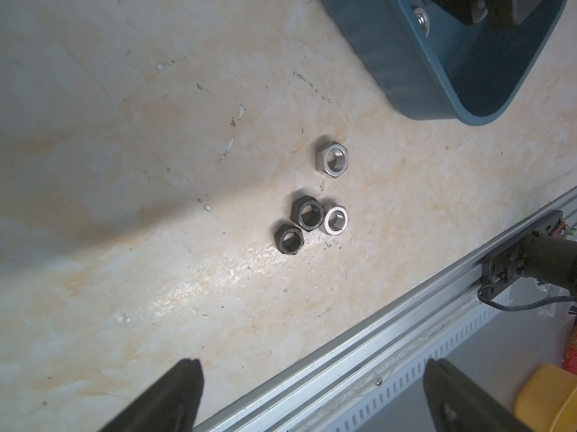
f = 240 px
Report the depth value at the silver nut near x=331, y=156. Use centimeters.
19.8 cm.
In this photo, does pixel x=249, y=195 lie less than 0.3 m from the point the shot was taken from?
Yes.
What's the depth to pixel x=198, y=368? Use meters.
0.090 m.
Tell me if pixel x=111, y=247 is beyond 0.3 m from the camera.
No.
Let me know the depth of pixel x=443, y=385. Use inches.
2.9 in.
